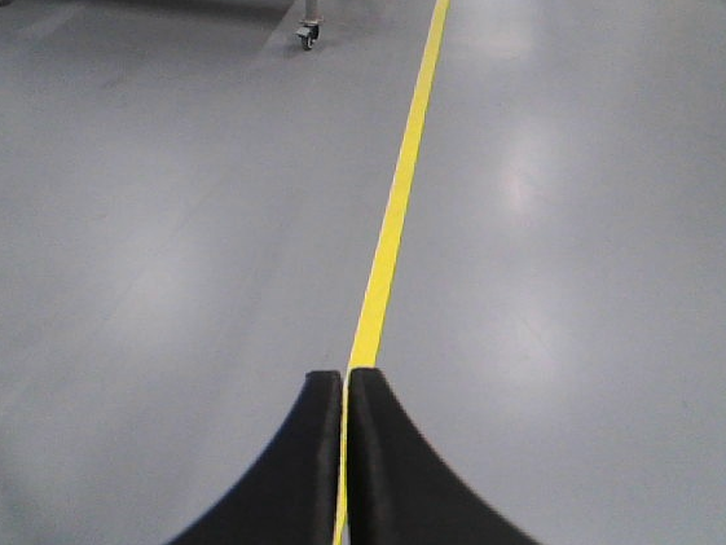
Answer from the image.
- camera-to-spot at pixel [58, 70] distance: 2.33 m
- camera range to the spot at pixel [597, 58]: 2.68 m
- the spot at pixel [451, 131] distance from lens: 2.16 m
- the spot at pixel [668, 460] camera distance: 1.27 m
